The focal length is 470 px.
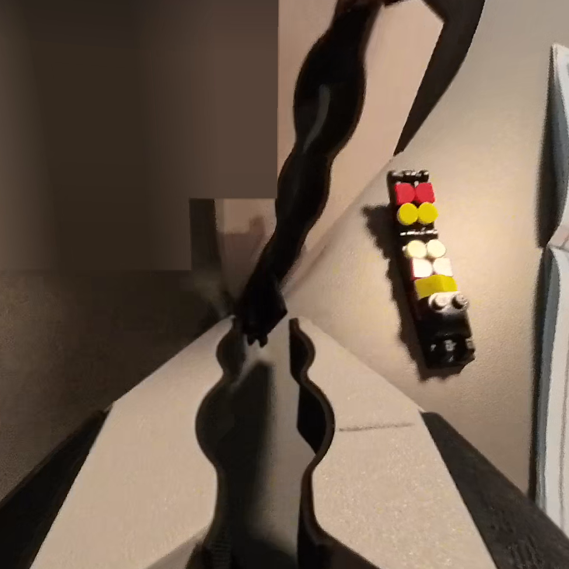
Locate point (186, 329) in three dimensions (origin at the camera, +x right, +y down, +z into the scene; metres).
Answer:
(-0.034, 0.017, 0.161)

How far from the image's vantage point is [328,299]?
6.98 inches

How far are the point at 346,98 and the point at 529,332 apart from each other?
0.111m

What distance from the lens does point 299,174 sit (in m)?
0.168

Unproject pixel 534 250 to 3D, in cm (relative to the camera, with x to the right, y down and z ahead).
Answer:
(10.5, -1.2, 20.8)

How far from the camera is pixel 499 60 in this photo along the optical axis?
0.265 m

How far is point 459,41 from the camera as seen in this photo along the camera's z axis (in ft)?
0.553

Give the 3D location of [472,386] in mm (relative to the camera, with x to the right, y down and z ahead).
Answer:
(69, 39, 170)

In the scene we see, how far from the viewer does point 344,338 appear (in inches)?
6.70

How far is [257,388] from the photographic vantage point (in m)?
0.154

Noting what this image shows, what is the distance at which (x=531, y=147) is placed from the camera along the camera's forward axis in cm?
23.8

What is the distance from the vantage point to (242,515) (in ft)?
0.436

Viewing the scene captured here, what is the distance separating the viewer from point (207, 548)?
0.064 m
